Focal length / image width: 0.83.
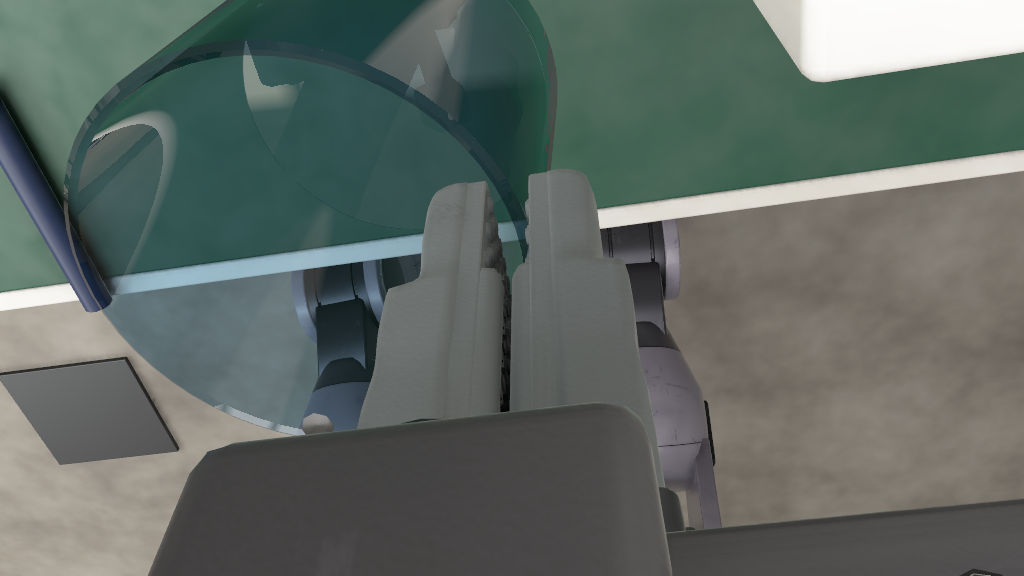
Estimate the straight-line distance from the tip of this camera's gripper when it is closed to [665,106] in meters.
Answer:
0.24

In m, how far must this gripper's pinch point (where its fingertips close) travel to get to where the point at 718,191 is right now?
0.27

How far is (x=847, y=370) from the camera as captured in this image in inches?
62.69

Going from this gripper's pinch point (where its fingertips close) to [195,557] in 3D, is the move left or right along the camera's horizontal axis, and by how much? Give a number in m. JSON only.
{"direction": "left", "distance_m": 0.020}

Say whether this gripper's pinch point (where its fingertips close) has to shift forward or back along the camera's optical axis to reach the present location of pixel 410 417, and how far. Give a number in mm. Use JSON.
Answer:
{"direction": "back", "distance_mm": 55}

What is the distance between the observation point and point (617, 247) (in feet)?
2.90

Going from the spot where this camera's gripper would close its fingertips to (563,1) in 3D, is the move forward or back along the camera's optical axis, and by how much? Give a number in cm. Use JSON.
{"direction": "forward", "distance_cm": 19.3}

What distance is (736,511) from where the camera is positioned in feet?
6.01

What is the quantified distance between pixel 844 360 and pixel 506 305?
5.117ft

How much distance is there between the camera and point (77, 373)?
5.283ft

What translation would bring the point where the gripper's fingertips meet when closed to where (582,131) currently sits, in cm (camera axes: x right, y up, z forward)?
(3.0, 6.2, 22.7)

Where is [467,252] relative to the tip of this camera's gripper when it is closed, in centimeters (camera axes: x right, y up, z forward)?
(-0.8, -0.3, -2.6)

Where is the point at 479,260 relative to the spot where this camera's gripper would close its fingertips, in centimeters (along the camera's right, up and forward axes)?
(-0.6, -0.4, -2.8)

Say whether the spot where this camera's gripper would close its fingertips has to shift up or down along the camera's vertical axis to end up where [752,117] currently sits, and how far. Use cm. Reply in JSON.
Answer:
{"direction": "up", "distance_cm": 6.7}

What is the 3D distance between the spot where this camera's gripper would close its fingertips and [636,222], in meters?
0.26

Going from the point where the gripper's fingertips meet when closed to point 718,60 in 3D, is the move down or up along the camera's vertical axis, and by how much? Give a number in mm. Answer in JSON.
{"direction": "up", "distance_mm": 88}

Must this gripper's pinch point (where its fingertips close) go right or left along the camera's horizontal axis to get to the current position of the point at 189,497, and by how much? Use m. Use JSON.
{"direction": "left", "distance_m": 0.022}

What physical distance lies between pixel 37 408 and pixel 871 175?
1697 mm

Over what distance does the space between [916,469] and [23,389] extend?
5.811 ft

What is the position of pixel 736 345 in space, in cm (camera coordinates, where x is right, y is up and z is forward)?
(40.9, -10.5, 156.1)
